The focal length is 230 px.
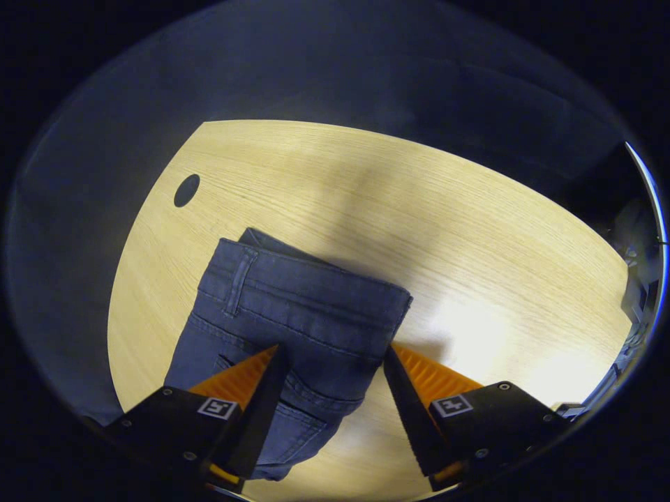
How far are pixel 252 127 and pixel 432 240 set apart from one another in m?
0.276

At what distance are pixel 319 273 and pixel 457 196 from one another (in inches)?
4.90

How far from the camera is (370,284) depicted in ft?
0.463

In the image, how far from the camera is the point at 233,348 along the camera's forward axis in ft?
0.498

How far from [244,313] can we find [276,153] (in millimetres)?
184

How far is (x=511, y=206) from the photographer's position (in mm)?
134

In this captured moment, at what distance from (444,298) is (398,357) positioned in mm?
54

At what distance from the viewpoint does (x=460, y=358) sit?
0.118 meters

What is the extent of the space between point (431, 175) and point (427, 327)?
0.131 m

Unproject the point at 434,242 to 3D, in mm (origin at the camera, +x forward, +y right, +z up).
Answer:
(145, 70, 7)

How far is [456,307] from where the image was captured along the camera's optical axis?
129mm

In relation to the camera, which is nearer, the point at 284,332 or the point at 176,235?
the point at 284,332

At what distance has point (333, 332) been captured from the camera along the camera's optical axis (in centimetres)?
13.7

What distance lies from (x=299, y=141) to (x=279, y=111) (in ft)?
0.907

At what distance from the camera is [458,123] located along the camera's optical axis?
1.402 ft

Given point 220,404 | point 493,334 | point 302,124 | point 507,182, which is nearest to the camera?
point 220,404

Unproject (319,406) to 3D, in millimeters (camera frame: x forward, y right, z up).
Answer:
(119, -10, -123)

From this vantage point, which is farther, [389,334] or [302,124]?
[302,124]

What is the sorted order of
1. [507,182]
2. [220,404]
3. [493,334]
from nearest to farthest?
1. [220,404]
2. [493,334]
3. [507,182]

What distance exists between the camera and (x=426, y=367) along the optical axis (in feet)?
0.330

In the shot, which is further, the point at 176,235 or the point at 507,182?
the point at 176,235

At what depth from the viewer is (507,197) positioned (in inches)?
5.37

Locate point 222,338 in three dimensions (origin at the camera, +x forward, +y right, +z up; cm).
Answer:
(15.8, -9.4, -8.3)
